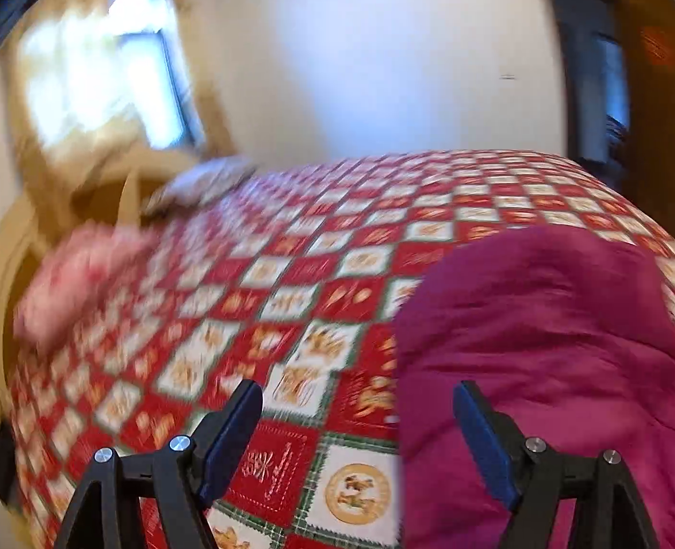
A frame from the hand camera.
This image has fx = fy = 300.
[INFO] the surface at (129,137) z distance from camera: 110 centimeters.
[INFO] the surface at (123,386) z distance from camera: 33 centimeters.
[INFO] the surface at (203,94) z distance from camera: 149 centimeters.
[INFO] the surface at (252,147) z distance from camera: 218 centimeters.
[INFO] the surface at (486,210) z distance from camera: 56 centimeters.
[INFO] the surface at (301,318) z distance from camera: 39 centimeters.
